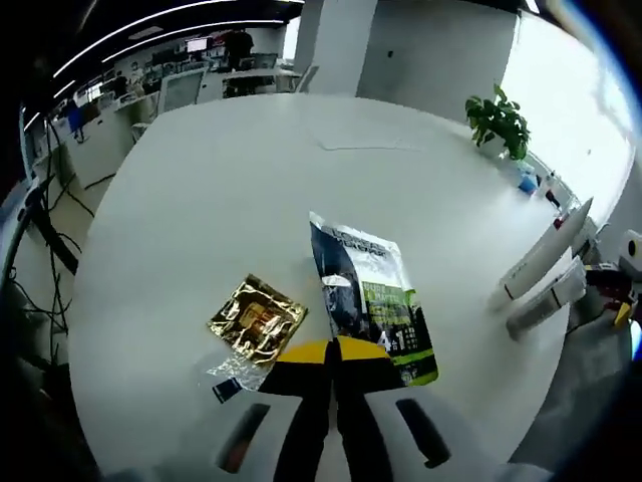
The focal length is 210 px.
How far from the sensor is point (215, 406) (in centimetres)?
10.2

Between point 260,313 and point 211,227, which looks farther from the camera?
point 211,227

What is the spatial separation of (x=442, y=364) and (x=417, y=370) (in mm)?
30

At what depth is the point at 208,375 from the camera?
11.7 centimetres

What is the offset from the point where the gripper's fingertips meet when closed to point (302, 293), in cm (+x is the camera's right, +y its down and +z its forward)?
(-1.7, -0.5, 5.3)

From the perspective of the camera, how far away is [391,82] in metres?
2.358

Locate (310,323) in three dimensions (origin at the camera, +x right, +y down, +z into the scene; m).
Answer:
(-0.012, 0.067, 0.161)

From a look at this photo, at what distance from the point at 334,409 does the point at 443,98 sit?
10.028 ft

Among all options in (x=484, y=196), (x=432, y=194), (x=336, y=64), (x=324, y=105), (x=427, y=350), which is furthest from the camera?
(x=336, y=64)

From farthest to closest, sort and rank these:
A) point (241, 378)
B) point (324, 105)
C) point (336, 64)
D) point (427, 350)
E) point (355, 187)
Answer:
1. point (336, 64)
2. point (324, 105)
3. point (355, 187)
4. point (427, 350)
5. point (241, 378)

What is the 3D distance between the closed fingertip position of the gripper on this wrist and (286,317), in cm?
4.7

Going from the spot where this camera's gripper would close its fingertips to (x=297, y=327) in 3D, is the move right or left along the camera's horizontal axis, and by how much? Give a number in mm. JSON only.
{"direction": "left", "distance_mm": 19}

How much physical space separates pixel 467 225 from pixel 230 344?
36.4cm

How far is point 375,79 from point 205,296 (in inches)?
139.89

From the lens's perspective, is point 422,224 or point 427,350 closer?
point 427,350

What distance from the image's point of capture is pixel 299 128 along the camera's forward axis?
0.432 metres

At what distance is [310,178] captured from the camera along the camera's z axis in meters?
0.295

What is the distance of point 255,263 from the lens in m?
0.189

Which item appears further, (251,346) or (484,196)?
(484,196)

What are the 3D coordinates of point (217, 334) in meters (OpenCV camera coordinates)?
(-0.085, 0.074, 0.140)

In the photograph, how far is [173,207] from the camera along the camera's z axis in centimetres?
21.8

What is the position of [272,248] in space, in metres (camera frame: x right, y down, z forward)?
(-0.052, 0.008, 0.204)

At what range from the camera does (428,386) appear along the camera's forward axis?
132 millimetres

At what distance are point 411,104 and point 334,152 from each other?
2887mm

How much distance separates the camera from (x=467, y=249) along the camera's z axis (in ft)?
0.833

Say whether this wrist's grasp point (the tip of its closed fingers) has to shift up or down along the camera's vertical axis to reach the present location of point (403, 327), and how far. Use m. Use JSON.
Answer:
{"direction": "down", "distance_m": 0.024}

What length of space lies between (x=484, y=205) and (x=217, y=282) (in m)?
0.497
